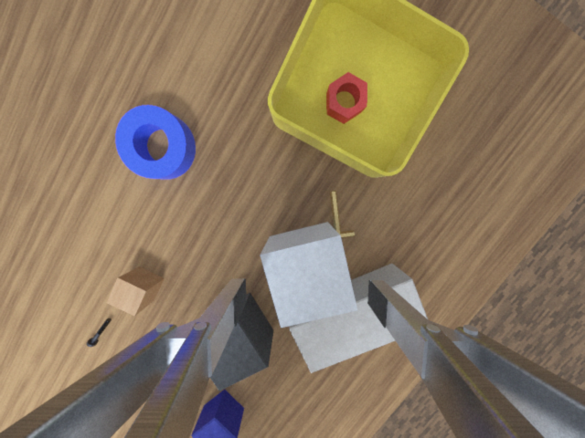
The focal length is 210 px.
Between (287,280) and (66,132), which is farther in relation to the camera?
(66,132)

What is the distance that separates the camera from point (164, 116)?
0.186m

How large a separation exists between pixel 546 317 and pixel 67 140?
151.5 cm

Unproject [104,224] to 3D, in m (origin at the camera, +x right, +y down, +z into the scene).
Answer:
(-0.194, 0.006, 0.220)

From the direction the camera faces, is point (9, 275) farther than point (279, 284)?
Yes

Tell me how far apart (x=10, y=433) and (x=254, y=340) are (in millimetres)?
154

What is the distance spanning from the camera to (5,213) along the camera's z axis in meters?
0.220

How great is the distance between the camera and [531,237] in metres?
0.217

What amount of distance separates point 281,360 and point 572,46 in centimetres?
41.4

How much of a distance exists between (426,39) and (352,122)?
84 mm

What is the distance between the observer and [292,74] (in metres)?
0.195

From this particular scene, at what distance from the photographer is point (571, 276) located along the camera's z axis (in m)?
0.857

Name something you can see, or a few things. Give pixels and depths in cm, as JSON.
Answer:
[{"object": "block", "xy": [308, 275], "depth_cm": 16.1}, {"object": "nut", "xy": [350, 88], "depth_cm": 18.8}, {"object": "hex key", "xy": [336, 216], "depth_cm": 21.0}, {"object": "tray", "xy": [379, 55], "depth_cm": 19.2}]

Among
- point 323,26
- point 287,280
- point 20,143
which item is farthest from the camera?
point 20,143

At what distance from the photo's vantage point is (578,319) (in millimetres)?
883

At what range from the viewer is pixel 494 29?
0.624 feet

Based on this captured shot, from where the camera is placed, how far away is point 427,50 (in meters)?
0.187

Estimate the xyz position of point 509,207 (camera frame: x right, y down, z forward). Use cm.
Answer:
(21.6, -1.1, 21.3)
